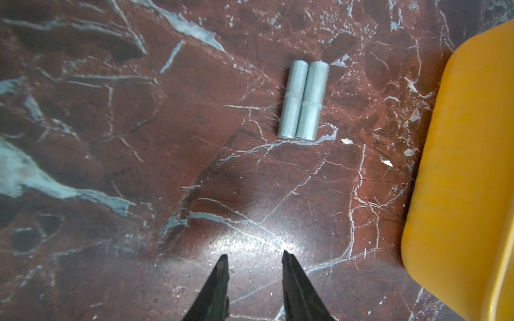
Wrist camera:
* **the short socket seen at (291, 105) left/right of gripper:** right
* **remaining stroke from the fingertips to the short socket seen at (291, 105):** 6 cm
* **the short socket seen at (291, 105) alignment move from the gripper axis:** right by 2 cm and up by 6 cm
